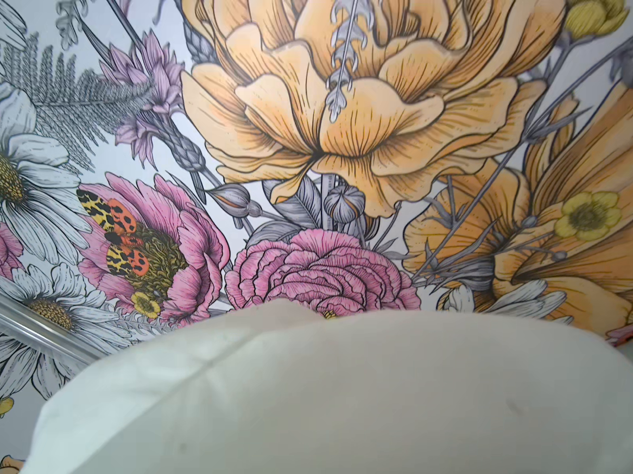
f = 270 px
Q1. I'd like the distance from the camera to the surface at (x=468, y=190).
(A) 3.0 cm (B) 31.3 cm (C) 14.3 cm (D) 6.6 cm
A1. B

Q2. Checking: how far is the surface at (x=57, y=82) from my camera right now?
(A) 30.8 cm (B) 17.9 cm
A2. A

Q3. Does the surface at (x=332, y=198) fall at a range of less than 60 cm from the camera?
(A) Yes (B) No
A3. A

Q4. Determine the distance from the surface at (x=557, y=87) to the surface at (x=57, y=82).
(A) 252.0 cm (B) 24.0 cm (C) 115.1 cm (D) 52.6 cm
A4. D

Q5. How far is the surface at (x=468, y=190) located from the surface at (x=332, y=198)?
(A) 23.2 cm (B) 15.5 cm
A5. B

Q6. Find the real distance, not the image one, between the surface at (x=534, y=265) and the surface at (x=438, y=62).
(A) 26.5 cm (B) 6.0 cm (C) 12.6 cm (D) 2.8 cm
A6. A

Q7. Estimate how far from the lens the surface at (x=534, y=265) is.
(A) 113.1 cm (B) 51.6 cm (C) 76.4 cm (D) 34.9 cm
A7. D

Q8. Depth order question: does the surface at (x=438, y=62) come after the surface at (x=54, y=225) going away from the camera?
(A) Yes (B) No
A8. B

